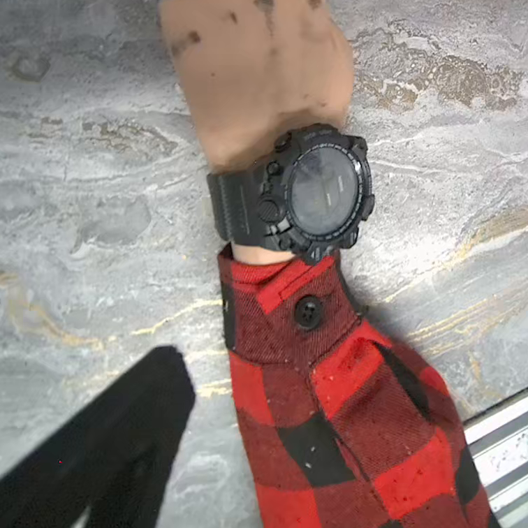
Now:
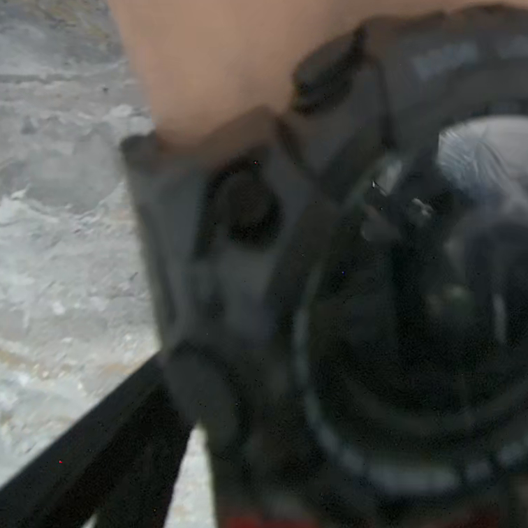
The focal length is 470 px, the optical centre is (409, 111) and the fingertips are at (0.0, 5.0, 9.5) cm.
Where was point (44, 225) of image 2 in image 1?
[105, 254]
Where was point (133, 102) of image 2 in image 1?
[158, 182]
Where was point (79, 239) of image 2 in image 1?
[125, 259]
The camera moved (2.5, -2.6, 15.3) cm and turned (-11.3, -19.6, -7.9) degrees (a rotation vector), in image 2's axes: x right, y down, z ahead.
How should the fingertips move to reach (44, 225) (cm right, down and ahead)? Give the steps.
Same point in image 1: (105, 254)
Lens distortion: small
Without the rotation = (105, 254) rotated by (11.3, 19.6, 7.9) degrees = (296, 119)
Disparity in x = 296 - 44 = 252 px
Pixels from centre = 296 - 409 = -113 px
Depth = (focal length × move right - pixels from centre × move ahead) / disparity = (470 × 2.5 - (-113) × 15.3) / 252 = (1175 - (-1728.9)) / 252 = 2903.9 / 252 = 11.5 cm
Right of the camera ≈ -8.9 cm
Down from the camera ≈ 2.6 cm
From the fingertips = (right, down, depth) - fingertips = (-8.9, 2.6, 11.5) - (0.0, 5.0, 9.5) = (-8.9, -2.4, 2.0) cm
Is that point where the fingertips would close? no
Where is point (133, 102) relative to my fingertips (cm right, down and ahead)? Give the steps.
Same point in image 1: (158, 182)
Lens distortion: small
Without the rotation = (158, 182) rotated by (11.3, 19.6, 7.9) degrees = (339, 65)
Disparity in x = 339 - 133 = 206 px
Pixels from centre = 339 - 409 = -70 px
Depth = (focal length × move right - pixels from centre × move ahead) / disparity = (470 × 2.5 - (-70) × 15.3) / 206 = (1175 - (-1071)) / 206 = 2246 / 206 = 10.9 cm
Right of the camera = (x - centre x) × depth / focal length = (133 - 409) × 10.9 / 470 = -6.4 cm
Down from the camera = (y - centre y) × depth / focal length = (102 - 111) × 10.9 / 470 = -0.2 cm
From the fingertips = (right, down, depth) - fingertips = (-6.4, -0.2, 10.9) - (0.0, 5.0, 9.5) = (-6.4, -5.2, 1.4) cm
Is that point where the fingertips would close? no
